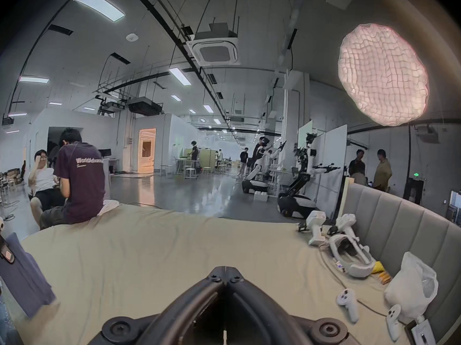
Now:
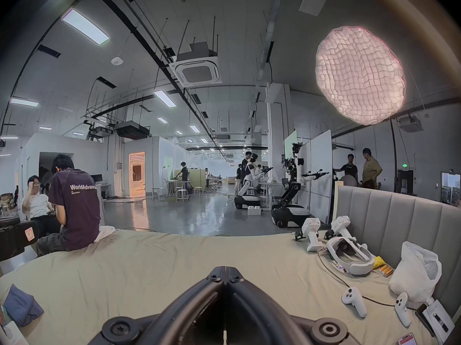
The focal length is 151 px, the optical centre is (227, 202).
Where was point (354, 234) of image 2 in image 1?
[357, 234]
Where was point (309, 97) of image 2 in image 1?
[329, 89]
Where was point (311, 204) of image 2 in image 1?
[318, 197]
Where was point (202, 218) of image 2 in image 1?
[208, 198]
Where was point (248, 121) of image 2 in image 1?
[263, 106]
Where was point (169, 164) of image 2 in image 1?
[180, 142]
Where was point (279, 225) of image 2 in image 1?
[284, 214]
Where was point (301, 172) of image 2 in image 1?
[312, 164]
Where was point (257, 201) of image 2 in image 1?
[264, 187]
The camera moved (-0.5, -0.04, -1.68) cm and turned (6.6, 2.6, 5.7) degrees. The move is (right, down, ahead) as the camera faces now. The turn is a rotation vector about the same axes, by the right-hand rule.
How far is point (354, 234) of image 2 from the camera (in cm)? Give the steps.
In image 1: (357, 234)
Lens distortion: too large to triangulate
Estimated depth ≈ 72.0 cm
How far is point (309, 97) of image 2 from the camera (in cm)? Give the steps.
In image 1: (329, 89)
Lens distortion: too large to triangulate
Estimated depth ≈ 515.1 cm
